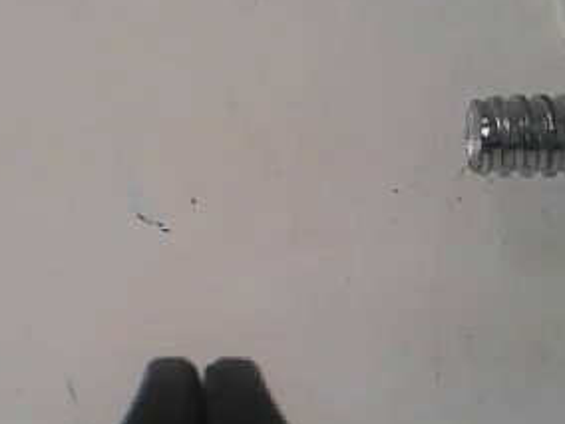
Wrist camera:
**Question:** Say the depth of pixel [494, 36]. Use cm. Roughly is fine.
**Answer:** That's 39 centimetres.

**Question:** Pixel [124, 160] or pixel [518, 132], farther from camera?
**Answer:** Pixel [124, 160] is more distant.

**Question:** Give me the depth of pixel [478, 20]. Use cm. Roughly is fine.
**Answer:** Somewhere near 40 centimetres.

